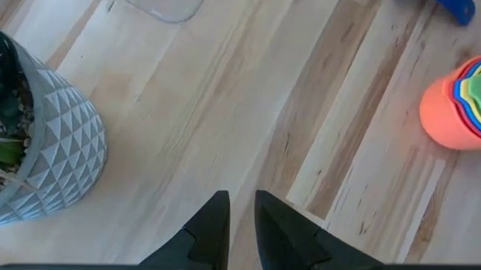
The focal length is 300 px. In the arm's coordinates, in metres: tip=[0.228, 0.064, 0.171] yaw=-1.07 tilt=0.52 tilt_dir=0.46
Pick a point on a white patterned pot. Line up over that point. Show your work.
White patterned pot: at (63, 163)
Spot straight below the gripper: (224, 205)
Offset right in the image ≈ -0.113 m
Offset up in the image ≈ 0.027 m
Image right, in the arm's axes = (cos(yaw), sin(yaw)) = (cos(-1.07), sin(-1.07)) = (0.480, -0.877)
Image up, in the arm's axes = (-sin(yaw), cos(yaw)) = (0.877, 0.480)
Move = offset right * image right + offset up * image up = -0.113 * (0.480, -0.877) + 0.027 * (0.877, 0.480) = (-0.031, 0.112) m
Target = tip + move = (0.228, 0.064) + (-0.031, 0.112) = (0.197, 0.176) m
Distance to move = sqrt((-0.031)^2 + 0.112^2) = 0.116 m
Lined up before the move (within 0.02 m)? 0.116 >= 0.02, so no
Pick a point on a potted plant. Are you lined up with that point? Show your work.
Potted plant: at (15, 147)
Spot straight below the gripper: (224, 205)
Offset right in the image ≈ -0.126 m
Offset up in the image ≈ 0.032 m
Image right, in the arm's axes = (cos(yaw), sin(yaw)) = (cos(-1.07), sin(-1.07)) = (0.480, -0.877)
Image up, in the arm's axes = (-sin(yaw), cos(yaw)) = (0.877, 0.480)
Move = offset right * image right + offset up * image up = -0.126 * (0.480, -0.877) + 0.032 * (0.877, 0.480) = (-0.032, 0.126) m
Target = tip + move = (0.228, 0.064) + (-0.032, 0.126) = (0.196, 0.190) m
Distance to move = sqrt((-0.032)^2 + 0.126^2) = 0.130 m
Lined up (within 0.02 m)? 0.130 >= 0.02, so no
